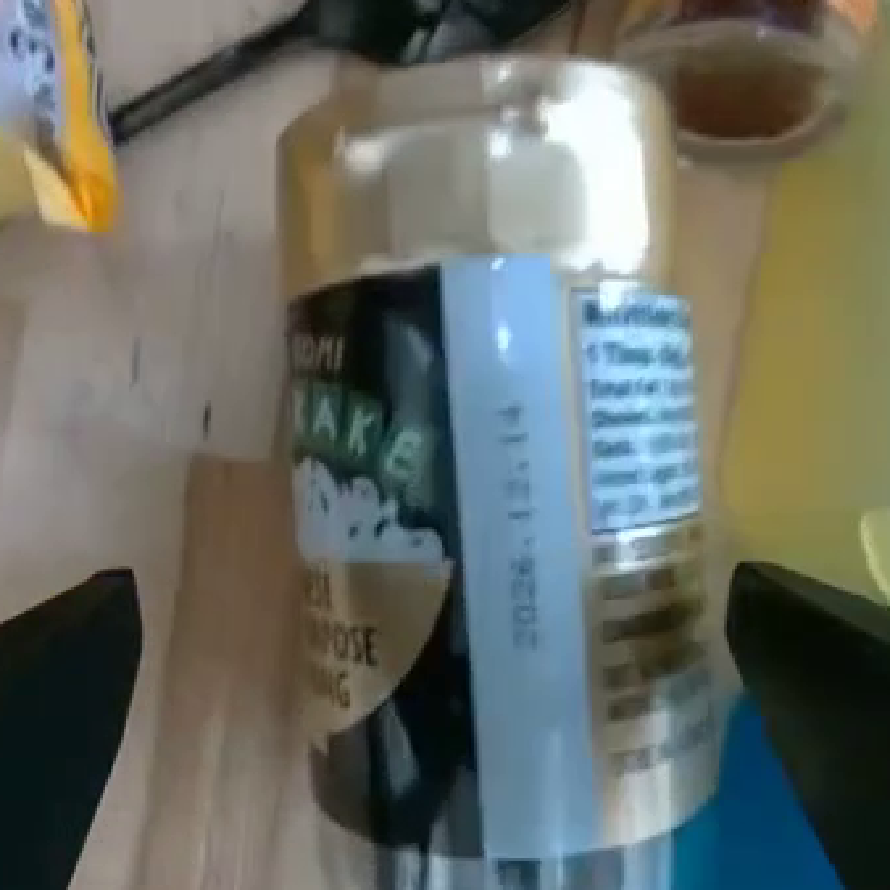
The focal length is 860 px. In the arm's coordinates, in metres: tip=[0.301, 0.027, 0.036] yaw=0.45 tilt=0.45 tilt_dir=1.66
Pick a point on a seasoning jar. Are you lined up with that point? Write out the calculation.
Seasoning jar: pixel (501, 451)
Where the gripper would land: (457, 613)
Offset right in the picture ~ 0.002 m
Offset up in the picture ~ 0.020 m
Picture right, in the arm's axes = (cos(yaw), sin(yaw)) = (cos(0.45), sin(0.45)) = (0.900, 0.435)
Picture up, in the arm's axes = (-sin(yaw), cos(yaw)) = (-0.435, 0.900)
Move = offset right * picture right + offset up * picture up = 0.002 * (0.900, 0.435) + 0.020 * (-0.435, 0.900) = (-0.007, 0.019) m
New position = tip + move = (0.301, 0.027) + (-0.007, 0.019) = (0.294, 0.046) m
Length of the move = sqrt((-0.007)**2 + 0.019**2) = 0.02025 m
Lined up (within 0.02 m)? 0.02025 >= 0.02, so no
